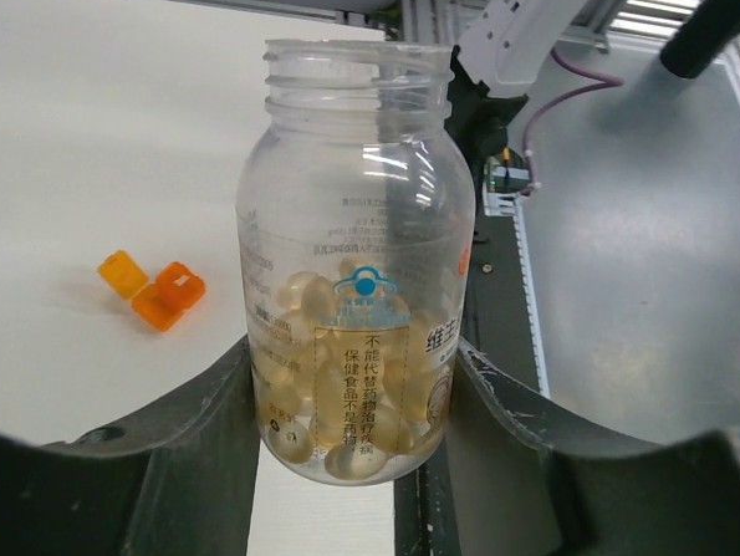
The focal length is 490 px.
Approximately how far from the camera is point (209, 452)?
3.56 inches

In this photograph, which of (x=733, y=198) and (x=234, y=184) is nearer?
(x=234, y=184)

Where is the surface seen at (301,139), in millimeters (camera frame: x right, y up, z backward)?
(-13, 26, -90)

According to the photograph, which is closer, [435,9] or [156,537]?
[156,537]

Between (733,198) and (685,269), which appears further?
(733,198)

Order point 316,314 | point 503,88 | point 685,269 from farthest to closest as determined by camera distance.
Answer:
point 685,269, point 503,88, point 316,314

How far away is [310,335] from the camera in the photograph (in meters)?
0.100

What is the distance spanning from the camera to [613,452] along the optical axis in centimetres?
6.0

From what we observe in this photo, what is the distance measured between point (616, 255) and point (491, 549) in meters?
0.552

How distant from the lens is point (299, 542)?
38.8 centimetres

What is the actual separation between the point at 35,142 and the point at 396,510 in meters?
0.512

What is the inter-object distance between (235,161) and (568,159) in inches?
16.00

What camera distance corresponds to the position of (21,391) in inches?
15.72

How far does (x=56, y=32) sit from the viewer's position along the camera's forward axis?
1.847 feet

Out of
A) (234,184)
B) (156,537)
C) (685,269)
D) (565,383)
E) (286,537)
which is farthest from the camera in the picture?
(685,269)

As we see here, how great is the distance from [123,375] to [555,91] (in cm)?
62.7

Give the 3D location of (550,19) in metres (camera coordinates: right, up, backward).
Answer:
(0.138, 0.198, -0.373)

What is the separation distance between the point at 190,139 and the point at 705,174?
65.1cm

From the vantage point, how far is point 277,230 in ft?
0.307

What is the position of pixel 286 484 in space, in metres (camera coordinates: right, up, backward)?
(-0.070, -0.174, -0.405)

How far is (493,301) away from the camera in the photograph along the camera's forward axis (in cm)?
50.8

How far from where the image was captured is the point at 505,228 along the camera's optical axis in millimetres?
550

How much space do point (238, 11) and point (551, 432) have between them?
0.697 meters
